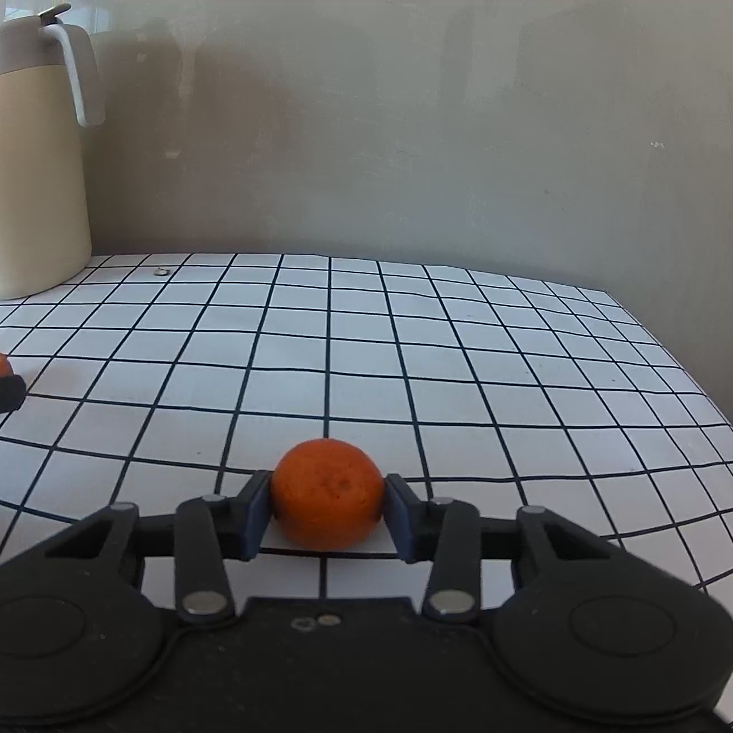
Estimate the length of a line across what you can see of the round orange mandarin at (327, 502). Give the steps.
Real span ≈ 3.8 cm
Endpoints: (327, 438), (327, 551)
Span in the image = 551 − 438 = 113 px
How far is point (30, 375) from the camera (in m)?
0.229
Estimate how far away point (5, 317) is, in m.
0.288
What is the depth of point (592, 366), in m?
0.286
